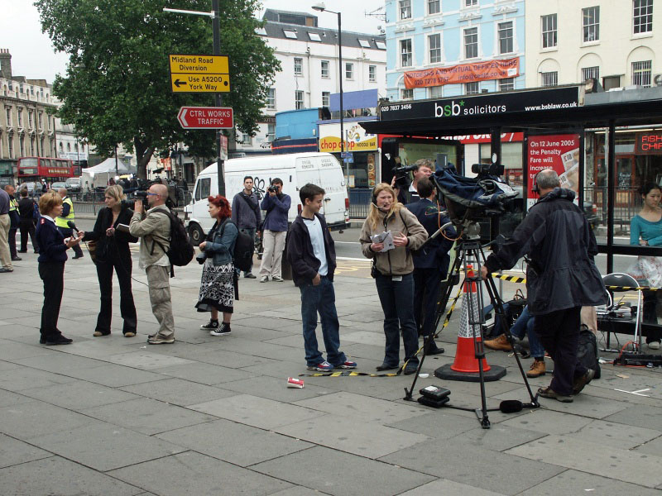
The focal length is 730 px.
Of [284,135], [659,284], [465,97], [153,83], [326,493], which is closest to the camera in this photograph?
[326,493]

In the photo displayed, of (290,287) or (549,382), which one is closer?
(549,382)

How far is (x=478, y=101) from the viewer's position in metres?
9.50

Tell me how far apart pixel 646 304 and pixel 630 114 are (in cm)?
199

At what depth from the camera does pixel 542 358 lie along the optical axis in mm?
6746

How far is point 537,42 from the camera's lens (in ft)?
121

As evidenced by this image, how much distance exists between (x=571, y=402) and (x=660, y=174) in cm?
339

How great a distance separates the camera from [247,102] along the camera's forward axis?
151 feet

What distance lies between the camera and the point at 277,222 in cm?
1352

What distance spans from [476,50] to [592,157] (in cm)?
3292

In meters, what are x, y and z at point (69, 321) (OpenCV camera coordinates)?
(-3.66, 1.02, 10.17)

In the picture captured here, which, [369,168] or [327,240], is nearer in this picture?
[327,240]

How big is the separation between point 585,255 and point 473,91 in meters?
36.0

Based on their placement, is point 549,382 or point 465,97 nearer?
point 549,382

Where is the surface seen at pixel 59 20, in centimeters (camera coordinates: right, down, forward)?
(-1664, -1396, 4450)

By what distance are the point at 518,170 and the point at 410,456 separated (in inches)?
275

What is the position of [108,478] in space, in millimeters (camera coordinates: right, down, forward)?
(-1341, 1391, 4387)

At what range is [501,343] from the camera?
7754 millimetres

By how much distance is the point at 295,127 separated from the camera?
5050 centimetres

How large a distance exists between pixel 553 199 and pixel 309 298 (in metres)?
2.50

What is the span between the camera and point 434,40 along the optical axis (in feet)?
136

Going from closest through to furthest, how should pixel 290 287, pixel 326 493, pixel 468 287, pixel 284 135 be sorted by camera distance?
pixel 326 493
pixel 468 287
pixel 290 287
pixel 284 135

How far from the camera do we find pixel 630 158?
26.7 feet
